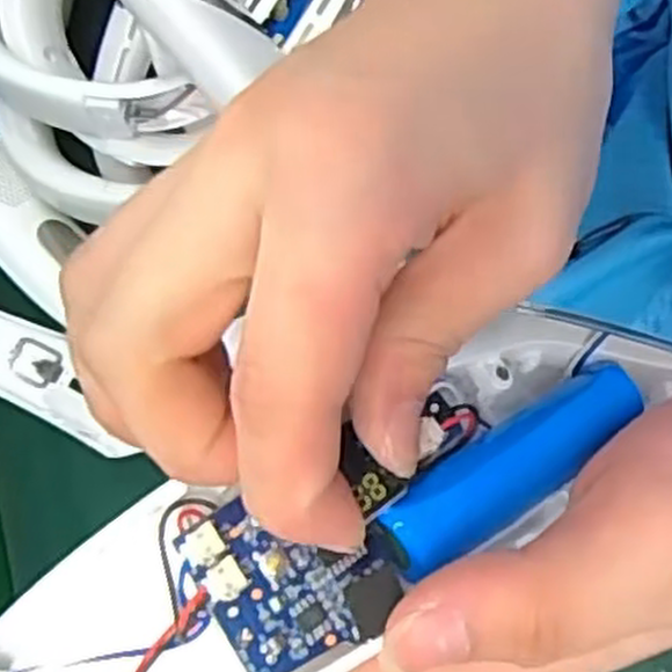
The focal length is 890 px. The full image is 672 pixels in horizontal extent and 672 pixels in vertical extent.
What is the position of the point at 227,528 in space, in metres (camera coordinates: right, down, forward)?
(-0.020, 0.036, 0.181)

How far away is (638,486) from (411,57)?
0.288 feet

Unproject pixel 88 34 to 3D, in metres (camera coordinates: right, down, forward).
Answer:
(-0.153, -0.188, 0.557)

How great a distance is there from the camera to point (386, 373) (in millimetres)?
170

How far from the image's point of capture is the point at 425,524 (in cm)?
17.7

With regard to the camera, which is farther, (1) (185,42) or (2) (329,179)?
(1) (185,42)

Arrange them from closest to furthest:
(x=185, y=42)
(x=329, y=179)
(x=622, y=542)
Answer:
(x=329, y=179) → (x=622, y=542) → (x=185, y=42)

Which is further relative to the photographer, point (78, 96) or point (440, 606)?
point (78, 96)

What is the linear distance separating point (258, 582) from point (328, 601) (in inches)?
0.53

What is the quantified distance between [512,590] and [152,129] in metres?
0.381

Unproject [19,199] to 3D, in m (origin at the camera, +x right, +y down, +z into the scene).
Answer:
(-0.176, -0.078, 0.522)

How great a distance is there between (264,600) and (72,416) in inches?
15.95

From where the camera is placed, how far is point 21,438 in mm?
564

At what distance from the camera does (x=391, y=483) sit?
0.175 metres

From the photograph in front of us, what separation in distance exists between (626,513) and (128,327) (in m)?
0.092

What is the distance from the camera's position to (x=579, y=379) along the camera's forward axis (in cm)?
20.7

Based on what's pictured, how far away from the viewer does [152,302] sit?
0.488ft

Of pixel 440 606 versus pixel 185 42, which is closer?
pixel 440 606

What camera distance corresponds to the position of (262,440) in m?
0.150

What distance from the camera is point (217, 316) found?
15.4 centimetres

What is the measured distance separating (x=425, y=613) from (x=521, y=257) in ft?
0.213

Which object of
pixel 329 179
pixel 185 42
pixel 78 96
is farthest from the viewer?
pixel 78 96

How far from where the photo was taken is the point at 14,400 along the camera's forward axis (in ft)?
1.839
